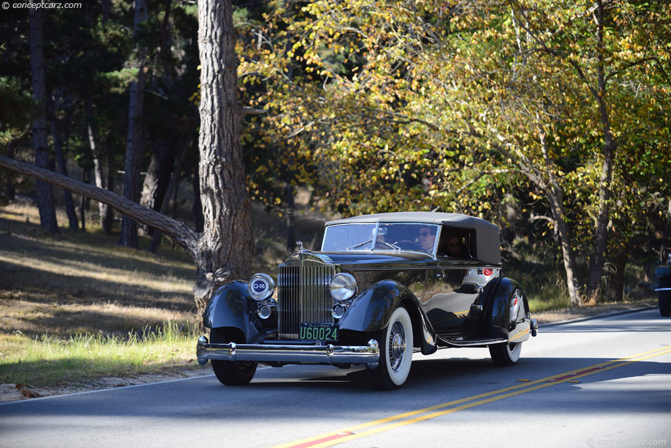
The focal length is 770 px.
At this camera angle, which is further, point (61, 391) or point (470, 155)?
point (470, 155)

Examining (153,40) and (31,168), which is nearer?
(31,168)

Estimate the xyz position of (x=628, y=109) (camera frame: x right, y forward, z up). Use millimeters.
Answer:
(7933, 20750, 3092)

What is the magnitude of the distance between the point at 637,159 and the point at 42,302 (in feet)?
55.7

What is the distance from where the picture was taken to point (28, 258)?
26.0 meters

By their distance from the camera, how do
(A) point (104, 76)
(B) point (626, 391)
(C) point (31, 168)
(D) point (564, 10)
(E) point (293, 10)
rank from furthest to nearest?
1. (A) point (104, 76)
2. (E) point (293, 10)
3. (D) point (564, 10)
4. (C) point (31, 168)
5. (B) point (626, 391)

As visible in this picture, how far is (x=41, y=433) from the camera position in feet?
20.3

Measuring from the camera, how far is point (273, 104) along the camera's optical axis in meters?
19.7

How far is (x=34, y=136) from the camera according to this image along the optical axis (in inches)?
1275

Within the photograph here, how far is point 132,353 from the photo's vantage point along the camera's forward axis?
35.9 ft

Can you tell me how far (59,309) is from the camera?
19.3 meters

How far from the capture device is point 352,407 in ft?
24.2

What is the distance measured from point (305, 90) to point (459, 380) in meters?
12.2

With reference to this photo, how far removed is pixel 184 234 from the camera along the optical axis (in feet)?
50.7

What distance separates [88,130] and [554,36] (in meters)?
30.9

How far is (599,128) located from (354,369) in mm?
12840

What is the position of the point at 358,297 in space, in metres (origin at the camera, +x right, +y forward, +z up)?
(0.25, 8.21, -0.79)

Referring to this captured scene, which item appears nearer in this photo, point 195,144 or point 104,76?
point 104,76

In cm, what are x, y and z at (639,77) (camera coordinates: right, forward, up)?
(825, 2075, 396)

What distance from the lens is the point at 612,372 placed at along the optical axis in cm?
973

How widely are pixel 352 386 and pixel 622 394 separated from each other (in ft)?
9.60

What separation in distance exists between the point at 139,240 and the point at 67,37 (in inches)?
436

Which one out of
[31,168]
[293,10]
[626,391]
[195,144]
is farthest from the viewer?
[195,144]
